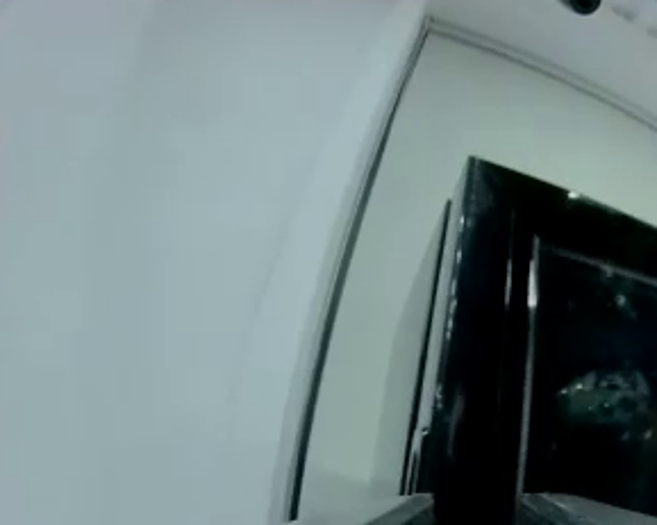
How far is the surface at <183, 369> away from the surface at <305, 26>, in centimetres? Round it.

113

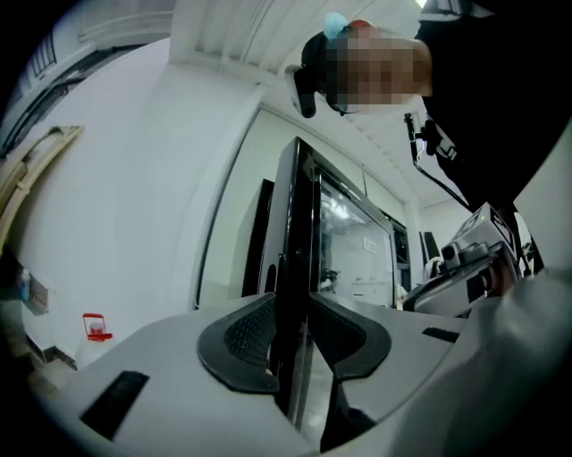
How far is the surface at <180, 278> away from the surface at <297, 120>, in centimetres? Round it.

194

